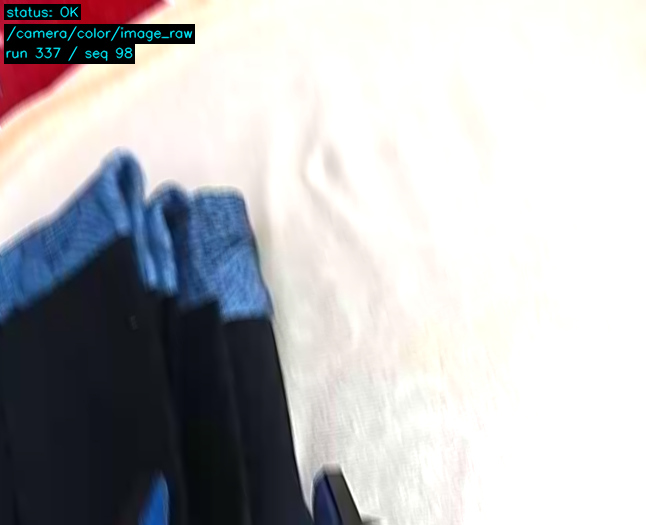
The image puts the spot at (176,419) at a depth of 14cm.
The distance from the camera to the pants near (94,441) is 15cm.
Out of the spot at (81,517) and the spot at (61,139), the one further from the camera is the spot at (61,139).
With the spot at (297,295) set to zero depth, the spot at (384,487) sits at -4cm.
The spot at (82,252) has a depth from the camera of 16cm.
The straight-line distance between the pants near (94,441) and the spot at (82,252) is 7cm.
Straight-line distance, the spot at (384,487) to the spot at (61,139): 33cm.
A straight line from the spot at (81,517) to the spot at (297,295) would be 13cm long.
